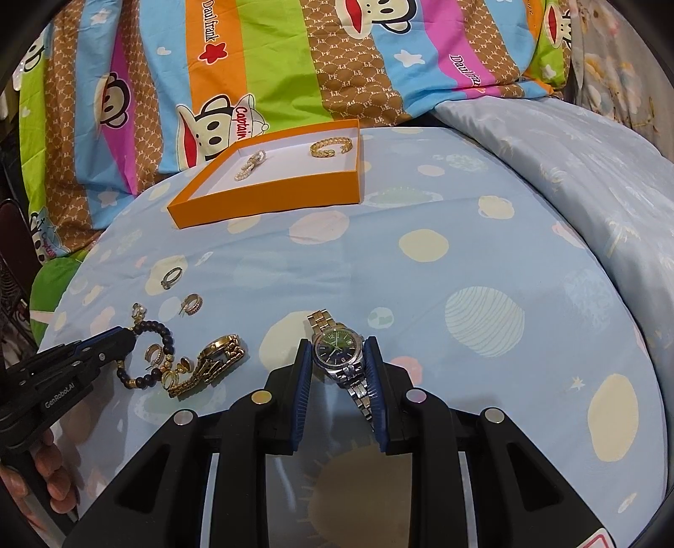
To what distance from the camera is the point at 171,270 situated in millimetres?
210

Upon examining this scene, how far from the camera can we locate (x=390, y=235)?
190 mm

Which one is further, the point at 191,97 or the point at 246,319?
the point at 191,97

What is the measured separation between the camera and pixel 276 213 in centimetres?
23.5

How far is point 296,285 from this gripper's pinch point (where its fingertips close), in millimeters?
62

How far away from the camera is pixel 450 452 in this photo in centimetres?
5.3

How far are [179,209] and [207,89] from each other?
398 millimetres

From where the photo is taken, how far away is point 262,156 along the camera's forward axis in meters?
0.348

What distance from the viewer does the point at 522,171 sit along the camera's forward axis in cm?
21.8

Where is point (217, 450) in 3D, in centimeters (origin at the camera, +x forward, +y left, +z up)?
(6.3, 3.8, -5.2)

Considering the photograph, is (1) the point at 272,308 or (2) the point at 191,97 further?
(2) the point at 191,97

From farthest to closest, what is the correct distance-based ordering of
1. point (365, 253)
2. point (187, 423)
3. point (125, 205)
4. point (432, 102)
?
point (125, 205) → point (432, 102) → point (365, 253) → point (187, 423)

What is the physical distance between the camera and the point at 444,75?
0.388 m

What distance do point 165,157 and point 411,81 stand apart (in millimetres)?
564

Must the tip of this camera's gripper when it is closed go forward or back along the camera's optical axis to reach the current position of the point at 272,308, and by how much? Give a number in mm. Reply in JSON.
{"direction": "forward", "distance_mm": 33}

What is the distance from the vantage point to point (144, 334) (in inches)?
6.47

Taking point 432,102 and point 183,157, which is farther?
point 183,157

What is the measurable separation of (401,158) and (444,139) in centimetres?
11.1

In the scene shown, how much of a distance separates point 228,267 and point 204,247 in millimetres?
49

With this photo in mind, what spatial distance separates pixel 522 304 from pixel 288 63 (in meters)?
0.584

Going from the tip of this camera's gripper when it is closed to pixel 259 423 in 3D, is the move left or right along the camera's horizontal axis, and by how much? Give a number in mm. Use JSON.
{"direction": "left", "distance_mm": 25}

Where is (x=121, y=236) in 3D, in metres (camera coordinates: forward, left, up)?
(0.302, 0.341, 0.075)

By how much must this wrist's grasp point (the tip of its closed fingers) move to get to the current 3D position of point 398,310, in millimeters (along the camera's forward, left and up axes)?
(16, -33, 21)

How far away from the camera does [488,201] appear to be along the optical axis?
0.664ft

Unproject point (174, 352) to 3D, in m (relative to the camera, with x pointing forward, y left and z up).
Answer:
(0.150, 0.112, -0.047)

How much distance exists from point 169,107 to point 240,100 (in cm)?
18.3

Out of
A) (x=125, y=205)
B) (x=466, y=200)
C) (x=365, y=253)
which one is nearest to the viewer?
(x=365, y=253)
